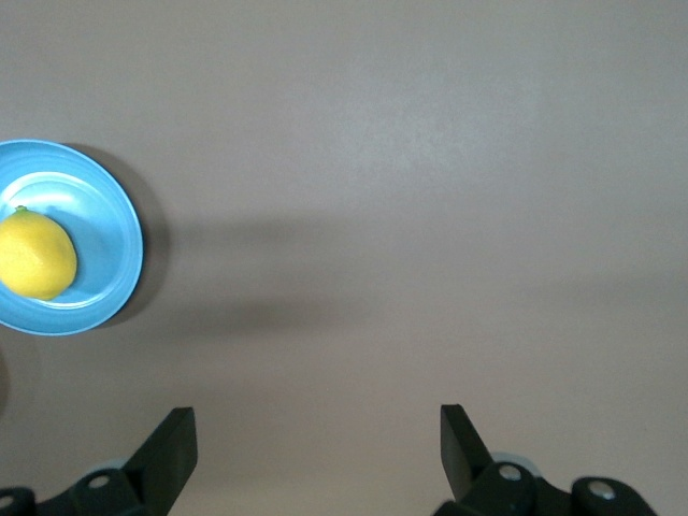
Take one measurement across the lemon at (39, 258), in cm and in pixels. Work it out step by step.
True size ≈ 8.2 cm
Endpoints: (39, 214), (39, 299)
Apparent size = 299 − 214 = 85 px
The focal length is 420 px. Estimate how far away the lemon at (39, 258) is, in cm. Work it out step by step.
Depth = focal length × true size ÷ apparent size = 420 × 8.2 ÷ 85 = 40.5 cm
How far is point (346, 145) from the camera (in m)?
0.43
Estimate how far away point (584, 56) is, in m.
0.42
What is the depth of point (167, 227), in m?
0.44
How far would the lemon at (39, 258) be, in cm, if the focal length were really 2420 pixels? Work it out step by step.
Depth = focal length × true size ÷ apparent size = 2420 × 8.2 ÷ 85 = 233.5 cm
